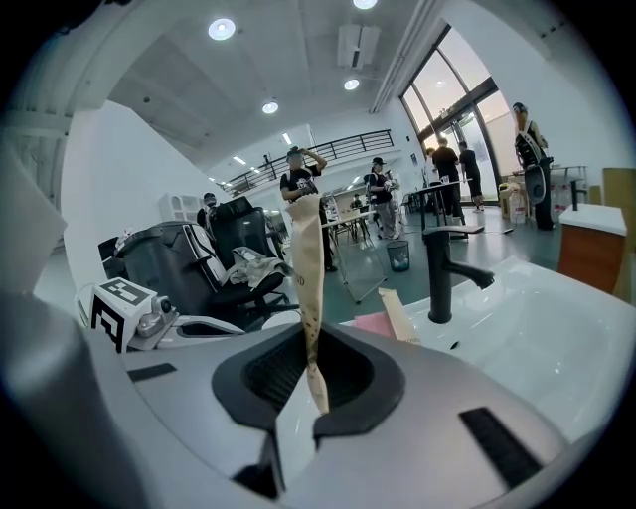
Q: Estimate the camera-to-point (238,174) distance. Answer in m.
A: 5.17
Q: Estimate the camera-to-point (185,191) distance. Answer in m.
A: 2.10
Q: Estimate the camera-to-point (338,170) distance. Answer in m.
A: 5.15
